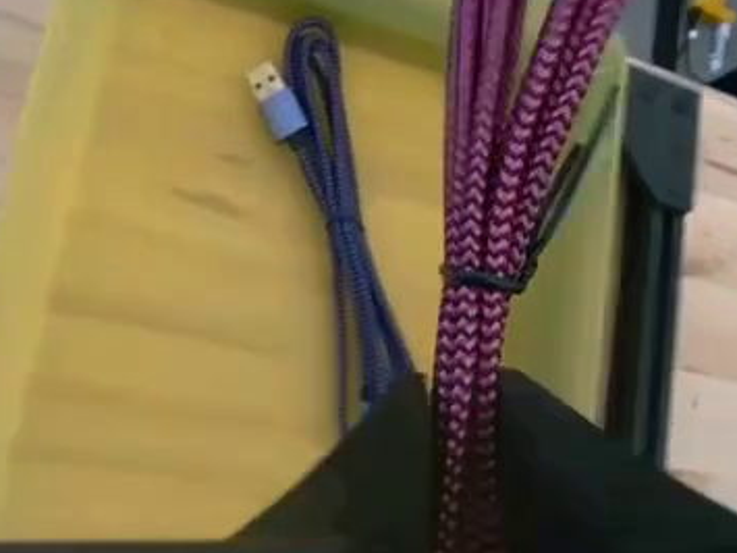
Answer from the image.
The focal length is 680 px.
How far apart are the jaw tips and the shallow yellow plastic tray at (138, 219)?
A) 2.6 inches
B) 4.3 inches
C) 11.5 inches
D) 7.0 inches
D
